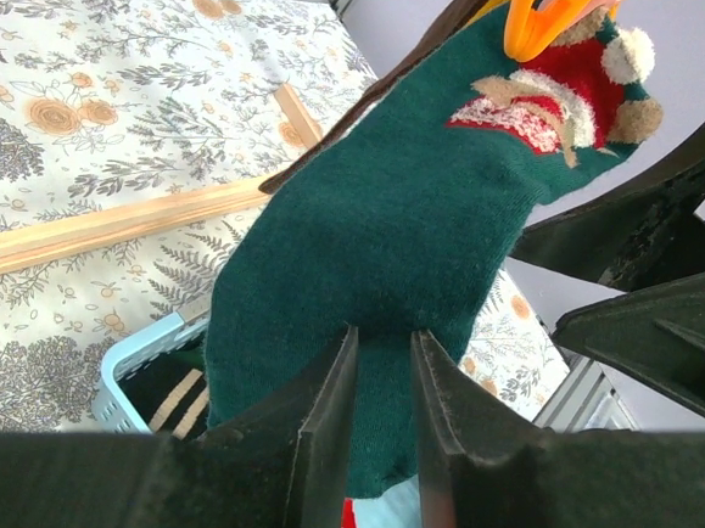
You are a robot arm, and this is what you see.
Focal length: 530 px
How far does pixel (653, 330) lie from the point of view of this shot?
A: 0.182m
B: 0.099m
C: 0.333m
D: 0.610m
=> A
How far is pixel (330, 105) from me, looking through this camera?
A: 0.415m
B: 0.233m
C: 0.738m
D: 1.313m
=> C
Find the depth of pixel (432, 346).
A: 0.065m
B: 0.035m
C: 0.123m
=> C
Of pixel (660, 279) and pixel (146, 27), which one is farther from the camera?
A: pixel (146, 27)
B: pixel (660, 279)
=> A
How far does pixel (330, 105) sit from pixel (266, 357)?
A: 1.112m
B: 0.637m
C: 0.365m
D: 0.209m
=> B
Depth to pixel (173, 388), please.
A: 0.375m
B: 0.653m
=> A
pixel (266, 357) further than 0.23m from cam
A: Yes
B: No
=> B
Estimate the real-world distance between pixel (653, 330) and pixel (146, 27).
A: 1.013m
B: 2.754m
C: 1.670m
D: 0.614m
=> D
